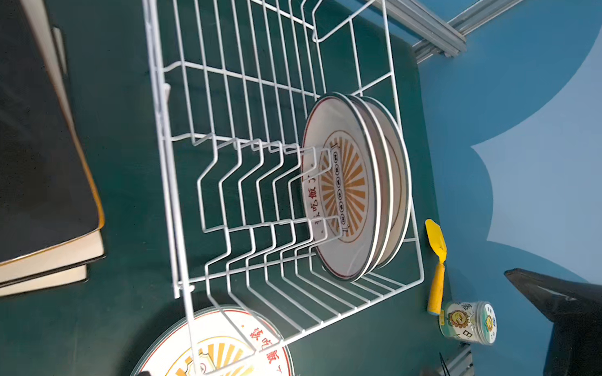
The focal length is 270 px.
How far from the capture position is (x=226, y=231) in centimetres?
31.8

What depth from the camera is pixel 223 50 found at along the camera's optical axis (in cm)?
36.5

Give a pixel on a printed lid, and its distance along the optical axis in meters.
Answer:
[490,323], 0.580 meters

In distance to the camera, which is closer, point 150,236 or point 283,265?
point 150,236

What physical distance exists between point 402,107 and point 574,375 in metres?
0.554

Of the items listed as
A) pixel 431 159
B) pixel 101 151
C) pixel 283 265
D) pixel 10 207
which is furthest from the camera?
pixel 431 159

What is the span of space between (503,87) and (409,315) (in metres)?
0.514

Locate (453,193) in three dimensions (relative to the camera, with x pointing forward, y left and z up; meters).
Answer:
(0.734, -0.391, -0.020)

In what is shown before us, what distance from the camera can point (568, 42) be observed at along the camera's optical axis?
1.960 ft

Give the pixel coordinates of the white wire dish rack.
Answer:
(157,80)

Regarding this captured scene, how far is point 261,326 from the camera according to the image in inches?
12.38

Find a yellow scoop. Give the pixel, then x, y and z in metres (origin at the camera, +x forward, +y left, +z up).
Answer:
(436, 288), at (0.593, -0.295, -0.207)

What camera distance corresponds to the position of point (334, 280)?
427 millimetres

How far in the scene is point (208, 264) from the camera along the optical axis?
0.301 meters

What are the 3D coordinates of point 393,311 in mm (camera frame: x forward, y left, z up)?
(515, -178, -225)

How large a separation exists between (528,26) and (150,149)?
76.8 cm

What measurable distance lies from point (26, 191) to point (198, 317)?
0.177 metres

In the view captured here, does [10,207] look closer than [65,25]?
Yes

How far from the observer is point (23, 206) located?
191 mm

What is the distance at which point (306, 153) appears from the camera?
0.387 m
